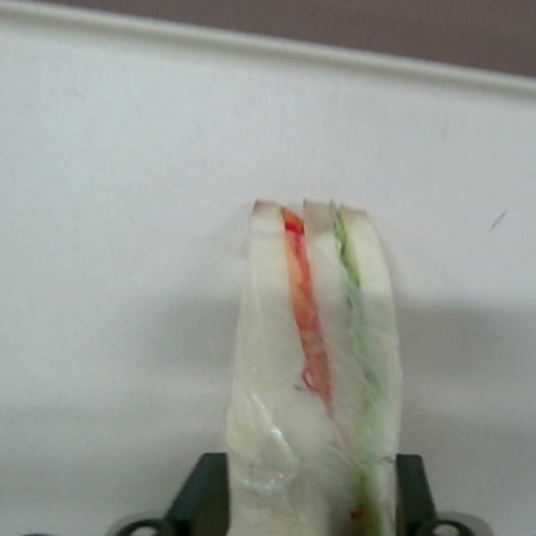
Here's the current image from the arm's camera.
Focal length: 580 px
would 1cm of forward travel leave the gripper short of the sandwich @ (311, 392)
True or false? true
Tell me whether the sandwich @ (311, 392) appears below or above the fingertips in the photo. above
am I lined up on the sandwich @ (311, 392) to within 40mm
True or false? true
